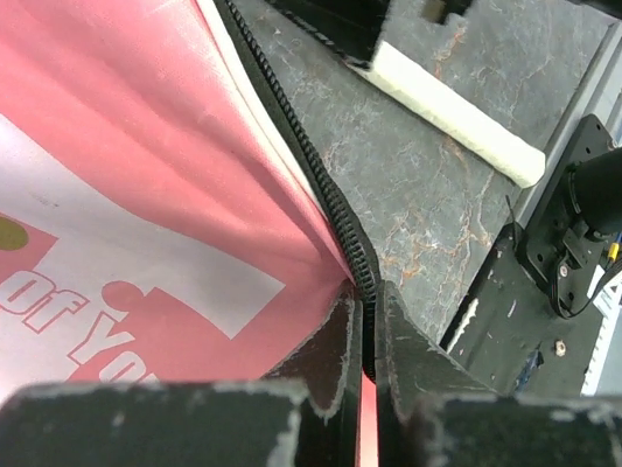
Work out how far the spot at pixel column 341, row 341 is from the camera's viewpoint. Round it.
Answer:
10 centimetres
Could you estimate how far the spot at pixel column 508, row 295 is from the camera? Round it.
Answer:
33 centimetres
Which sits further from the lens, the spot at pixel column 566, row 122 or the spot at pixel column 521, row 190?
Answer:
The spot at pixel column 566, row 122
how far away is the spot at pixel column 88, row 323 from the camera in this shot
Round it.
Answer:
19 centimetres
